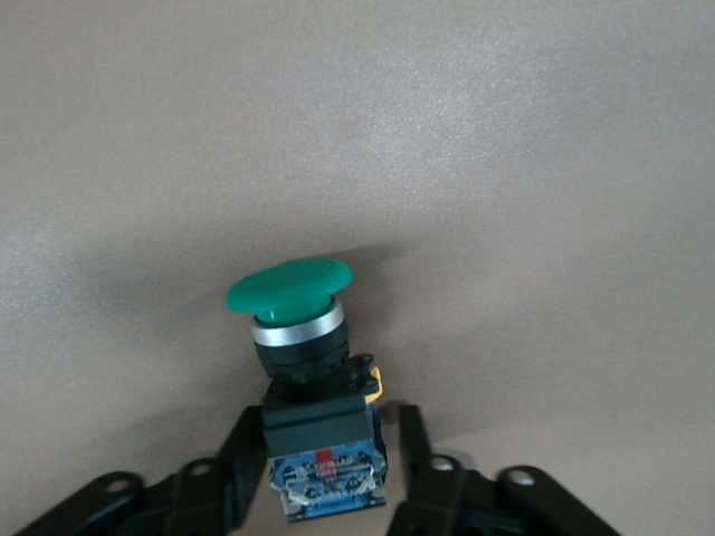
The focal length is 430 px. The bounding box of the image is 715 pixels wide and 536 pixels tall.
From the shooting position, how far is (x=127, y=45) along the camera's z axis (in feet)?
0.442

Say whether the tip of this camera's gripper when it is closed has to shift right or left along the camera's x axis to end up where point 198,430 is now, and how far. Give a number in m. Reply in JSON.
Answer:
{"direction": "left", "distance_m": 0.049}

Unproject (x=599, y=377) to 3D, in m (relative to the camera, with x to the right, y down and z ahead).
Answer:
(0.089, 0.040, 0.159)

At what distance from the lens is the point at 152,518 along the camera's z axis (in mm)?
103

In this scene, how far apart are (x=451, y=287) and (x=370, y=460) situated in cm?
6.3

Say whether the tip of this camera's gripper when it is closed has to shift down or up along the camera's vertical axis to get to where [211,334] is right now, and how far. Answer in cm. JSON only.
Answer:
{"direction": "up", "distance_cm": 3.7}

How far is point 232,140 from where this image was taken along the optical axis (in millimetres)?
141

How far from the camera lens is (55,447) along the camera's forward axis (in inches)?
6.18

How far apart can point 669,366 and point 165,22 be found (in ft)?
0.692

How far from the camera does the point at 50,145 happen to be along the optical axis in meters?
0.139

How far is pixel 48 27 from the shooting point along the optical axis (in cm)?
13.3

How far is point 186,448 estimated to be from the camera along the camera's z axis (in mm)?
159

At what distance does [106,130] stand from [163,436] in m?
0.109

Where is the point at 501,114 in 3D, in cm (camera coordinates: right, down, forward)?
(4.7, -5.1, 14.2)

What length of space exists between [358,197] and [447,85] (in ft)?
0.152

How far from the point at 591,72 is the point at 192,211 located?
0.458ft

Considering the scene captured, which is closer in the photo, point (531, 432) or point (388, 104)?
point (388, 104)

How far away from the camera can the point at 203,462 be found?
118mm

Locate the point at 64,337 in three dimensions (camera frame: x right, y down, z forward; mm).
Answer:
(-104, 24, 150)

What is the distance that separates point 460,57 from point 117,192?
0.121 m

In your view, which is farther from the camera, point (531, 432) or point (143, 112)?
point (531, 432)

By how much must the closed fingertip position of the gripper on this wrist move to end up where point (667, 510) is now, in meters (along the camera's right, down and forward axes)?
(0.133, 0.036, 0.006)

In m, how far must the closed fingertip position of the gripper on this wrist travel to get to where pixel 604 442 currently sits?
0.105

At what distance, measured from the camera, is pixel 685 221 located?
0.493 feet

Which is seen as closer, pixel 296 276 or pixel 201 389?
pixel 296 276
